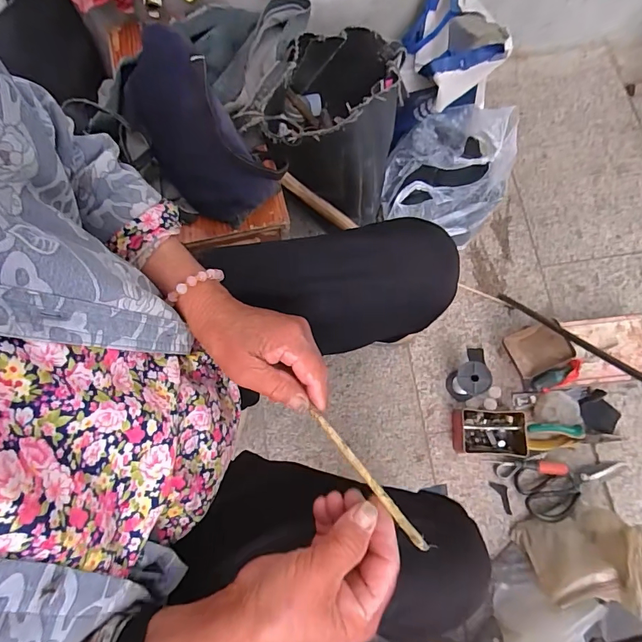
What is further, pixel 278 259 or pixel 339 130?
pixel 339 130

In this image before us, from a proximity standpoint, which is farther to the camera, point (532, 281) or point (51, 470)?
point (532, 281)

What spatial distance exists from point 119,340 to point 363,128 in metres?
0.580

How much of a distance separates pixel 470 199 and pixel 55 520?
839 mm

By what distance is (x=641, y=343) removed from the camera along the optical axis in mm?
807

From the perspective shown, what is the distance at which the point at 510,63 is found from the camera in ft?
3.586

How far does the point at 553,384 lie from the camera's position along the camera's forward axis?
30.40 inches

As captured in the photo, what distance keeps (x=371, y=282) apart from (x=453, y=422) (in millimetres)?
504

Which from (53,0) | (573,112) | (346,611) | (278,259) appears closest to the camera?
(346,611)

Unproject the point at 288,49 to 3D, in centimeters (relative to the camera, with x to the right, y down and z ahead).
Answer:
(-5.8, -47.1, 73.7)

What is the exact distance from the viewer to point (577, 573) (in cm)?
67.4

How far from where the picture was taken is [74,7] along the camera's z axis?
755 millimetres

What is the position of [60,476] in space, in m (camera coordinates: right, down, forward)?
(-0.138, 0.083, 0.213)

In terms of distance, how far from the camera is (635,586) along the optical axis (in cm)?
63.3

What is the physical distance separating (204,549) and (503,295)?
756mm

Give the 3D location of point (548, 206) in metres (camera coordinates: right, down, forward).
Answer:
(0.493, -0.248, 0.949)

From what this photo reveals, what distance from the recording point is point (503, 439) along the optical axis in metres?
0.803

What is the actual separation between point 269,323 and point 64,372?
0.466ft

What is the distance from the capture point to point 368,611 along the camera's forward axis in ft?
0.822

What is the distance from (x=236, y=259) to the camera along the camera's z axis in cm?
41.8

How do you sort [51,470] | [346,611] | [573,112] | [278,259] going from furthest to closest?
[573,112] → [278,259] → [346,611] → [51,470]

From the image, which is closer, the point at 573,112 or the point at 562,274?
the point at 562,274

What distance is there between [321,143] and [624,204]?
2.294 feet
